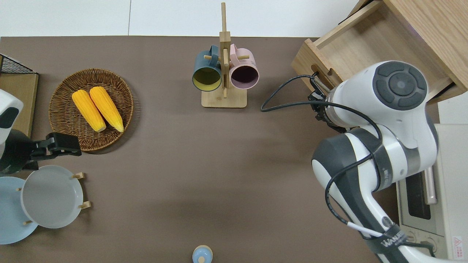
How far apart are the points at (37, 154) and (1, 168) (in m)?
0.066
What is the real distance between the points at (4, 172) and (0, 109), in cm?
10.8
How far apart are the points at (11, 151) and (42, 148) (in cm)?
5.5
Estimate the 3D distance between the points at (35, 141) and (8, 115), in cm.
8.7
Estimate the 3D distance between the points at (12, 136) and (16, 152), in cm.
2.5
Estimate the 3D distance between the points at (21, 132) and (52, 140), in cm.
4.4
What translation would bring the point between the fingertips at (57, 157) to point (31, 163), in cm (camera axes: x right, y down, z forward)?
-4.1, 1.0, -1.5
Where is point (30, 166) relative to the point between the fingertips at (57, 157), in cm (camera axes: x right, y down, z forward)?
-3.9, 1.4, -2.0
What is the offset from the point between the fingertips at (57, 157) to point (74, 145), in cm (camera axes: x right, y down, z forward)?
6.7, -2.8, -5.0
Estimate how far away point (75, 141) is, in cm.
47.4
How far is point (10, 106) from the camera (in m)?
0.343
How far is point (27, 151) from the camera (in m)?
0.399
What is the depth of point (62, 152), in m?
0.467
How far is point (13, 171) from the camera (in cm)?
39.4
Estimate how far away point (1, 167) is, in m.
0.369
